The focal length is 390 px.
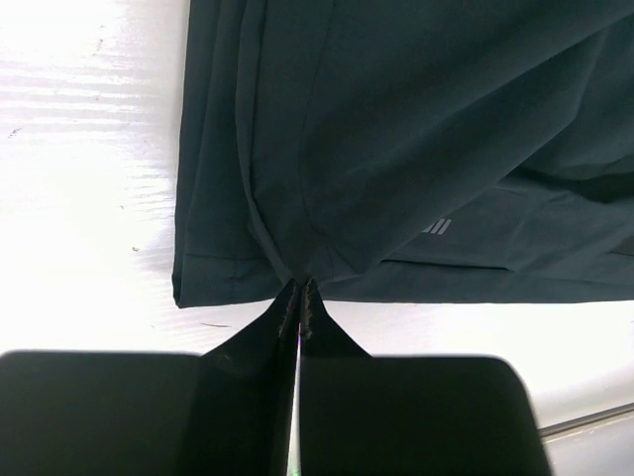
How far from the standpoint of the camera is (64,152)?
13.0cm

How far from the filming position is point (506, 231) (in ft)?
0.648

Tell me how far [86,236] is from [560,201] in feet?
0.709

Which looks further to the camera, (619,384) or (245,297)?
(619,384)

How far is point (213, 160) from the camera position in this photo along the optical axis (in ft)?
0.459

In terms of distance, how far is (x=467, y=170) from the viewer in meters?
0.156

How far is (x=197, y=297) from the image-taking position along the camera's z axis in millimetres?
167

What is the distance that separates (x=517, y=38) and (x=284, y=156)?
3.74 inches

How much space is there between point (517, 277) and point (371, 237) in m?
0.114

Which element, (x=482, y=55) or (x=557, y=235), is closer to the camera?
(x=482, y=55)

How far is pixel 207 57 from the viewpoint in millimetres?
122

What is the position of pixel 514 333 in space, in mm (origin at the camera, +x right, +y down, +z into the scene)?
(145, 68, 278)

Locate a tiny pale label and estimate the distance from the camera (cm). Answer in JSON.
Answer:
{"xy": [436, 226], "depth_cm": 18.2}

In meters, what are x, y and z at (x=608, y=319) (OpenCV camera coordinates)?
(0.236, 0.064, 0.305)

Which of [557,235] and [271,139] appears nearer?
[271,139]

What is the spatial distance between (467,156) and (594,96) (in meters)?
0.072

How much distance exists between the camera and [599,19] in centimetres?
14.0

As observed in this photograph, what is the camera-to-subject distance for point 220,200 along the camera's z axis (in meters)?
0.149
